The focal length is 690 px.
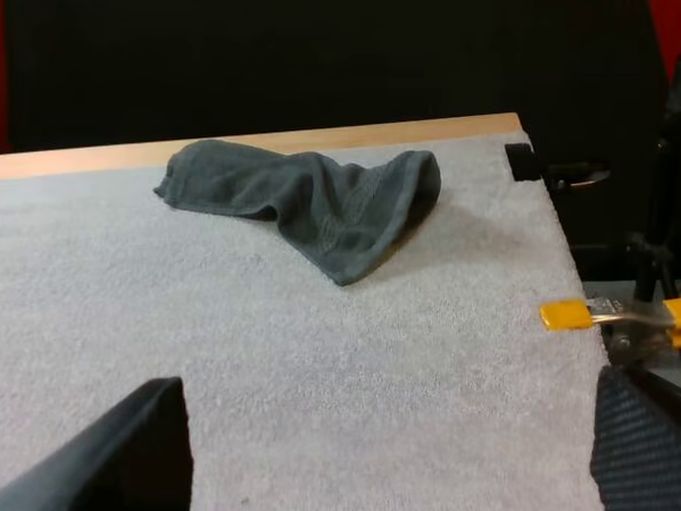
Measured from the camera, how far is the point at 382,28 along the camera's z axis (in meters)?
1.226

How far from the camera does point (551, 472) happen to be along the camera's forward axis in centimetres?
39.2

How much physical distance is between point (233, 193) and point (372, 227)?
147 mm

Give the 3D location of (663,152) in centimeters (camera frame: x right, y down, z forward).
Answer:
(48.2, -15.4, 103.2)

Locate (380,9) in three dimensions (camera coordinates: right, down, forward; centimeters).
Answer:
(7.0, -43.1, 122.3)

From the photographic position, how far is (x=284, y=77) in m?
1.261

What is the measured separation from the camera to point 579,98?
1.221 meters

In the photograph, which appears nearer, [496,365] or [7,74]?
[496,365]

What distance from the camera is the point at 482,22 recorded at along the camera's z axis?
48.20 inches

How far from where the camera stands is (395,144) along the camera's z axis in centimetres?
70.7

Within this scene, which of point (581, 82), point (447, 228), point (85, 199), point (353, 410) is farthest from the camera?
point (581, 82)

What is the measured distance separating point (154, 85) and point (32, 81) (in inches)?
10.65

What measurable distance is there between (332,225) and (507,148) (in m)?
0.214

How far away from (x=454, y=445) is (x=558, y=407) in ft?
0.238

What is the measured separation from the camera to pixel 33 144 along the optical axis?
4.670 ft

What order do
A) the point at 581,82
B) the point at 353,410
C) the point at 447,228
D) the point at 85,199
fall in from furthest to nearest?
the point at 581,82 → the point at 85,199 → the point at 447,228 → the point at 353,410

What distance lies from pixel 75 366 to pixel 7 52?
1095mm

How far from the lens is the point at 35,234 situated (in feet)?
2.219

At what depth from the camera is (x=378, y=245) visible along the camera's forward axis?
56.1cm

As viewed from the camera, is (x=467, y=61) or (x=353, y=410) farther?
(x=467, y=61)

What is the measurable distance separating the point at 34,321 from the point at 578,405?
0.418m

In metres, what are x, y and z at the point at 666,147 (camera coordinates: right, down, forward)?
(0.482, -0.160, 1.021)
